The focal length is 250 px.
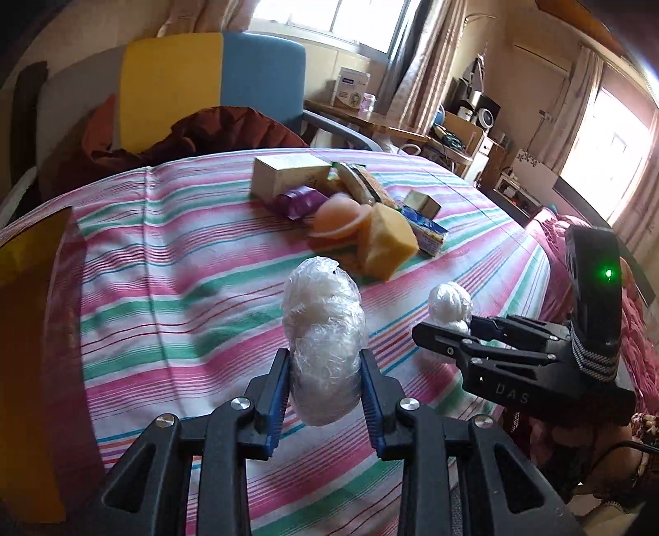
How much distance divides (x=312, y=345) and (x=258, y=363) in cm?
7.8

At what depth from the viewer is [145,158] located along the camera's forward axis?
470 millimetres

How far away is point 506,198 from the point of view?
6.746 feet

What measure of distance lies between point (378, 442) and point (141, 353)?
0.164 meters

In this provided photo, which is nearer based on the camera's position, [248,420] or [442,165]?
[248,420]

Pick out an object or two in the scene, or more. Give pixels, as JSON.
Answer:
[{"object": "green light", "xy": [608, 273]}]

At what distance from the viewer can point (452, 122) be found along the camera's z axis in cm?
169.4

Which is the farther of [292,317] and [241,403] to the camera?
[292,317]

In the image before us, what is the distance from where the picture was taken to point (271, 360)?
0.165 m

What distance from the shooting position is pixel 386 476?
0.125 meters

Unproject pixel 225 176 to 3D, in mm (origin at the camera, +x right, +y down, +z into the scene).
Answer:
(-148, -167, 335)

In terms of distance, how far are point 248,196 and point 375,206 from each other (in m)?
0.169

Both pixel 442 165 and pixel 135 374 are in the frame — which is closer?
pixel 135 374

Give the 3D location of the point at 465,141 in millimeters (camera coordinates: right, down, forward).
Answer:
(1256, -1295, 1705)

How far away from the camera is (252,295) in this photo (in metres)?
0.199

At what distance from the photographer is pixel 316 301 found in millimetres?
109

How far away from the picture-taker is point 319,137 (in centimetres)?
141.6

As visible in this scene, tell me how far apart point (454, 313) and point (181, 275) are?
0.231 meters
